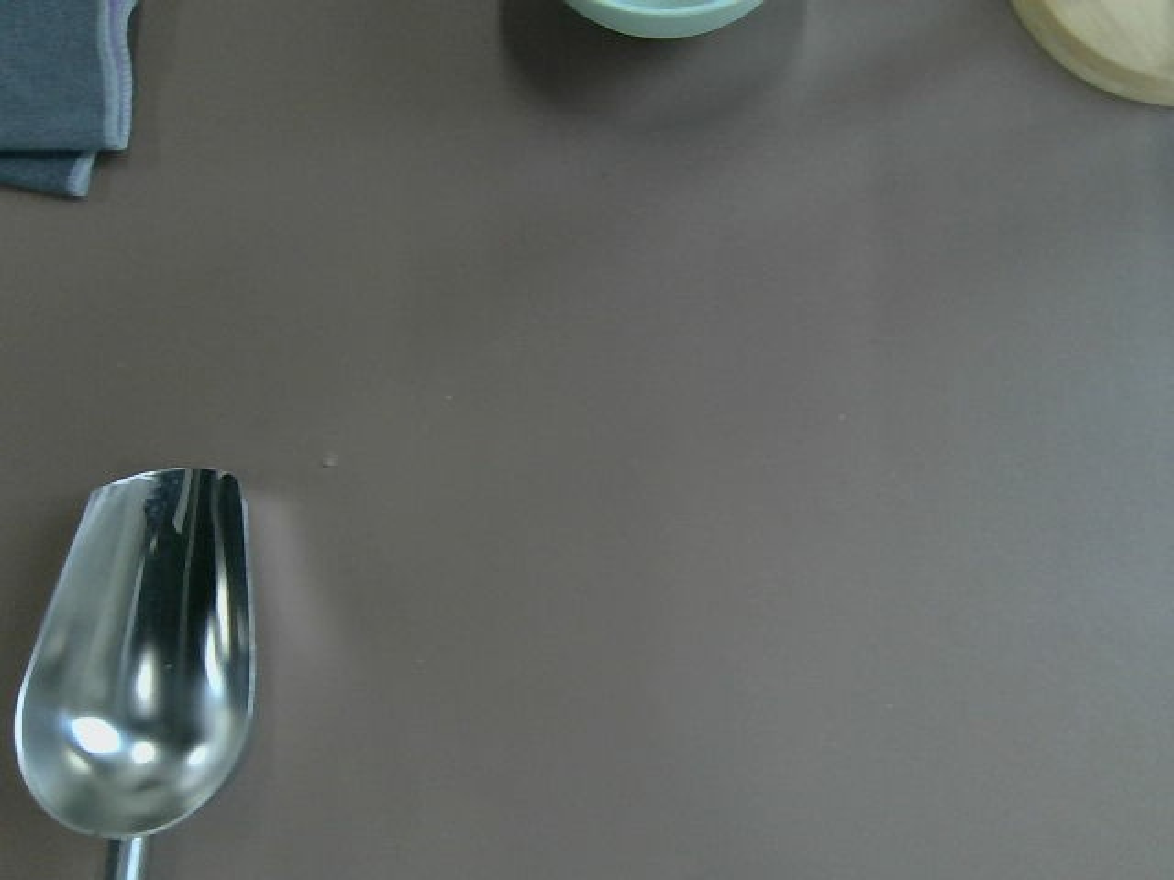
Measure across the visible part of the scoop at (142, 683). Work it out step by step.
Actual size ≈ 15.3 cm
Edge pixels: (95, 833), (211, 470)
Apparent size = √((211 − 95)² + (833 − 470)²) = 381 px
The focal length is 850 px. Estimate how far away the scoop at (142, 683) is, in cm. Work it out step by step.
Depth = focal length × actual size ÷ apparent size = 850 × 15.3 ÷ 381 = 34.1 cm
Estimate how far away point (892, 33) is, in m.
0.367
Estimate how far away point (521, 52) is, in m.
0.379
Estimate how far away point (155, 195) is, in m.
0.388
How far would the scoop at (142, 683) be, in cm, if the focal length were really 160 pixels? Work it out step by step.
Depth = focal length × actual size ÷ apparent size = 160 × 15.3 ÷ 381 = 6.4 cm
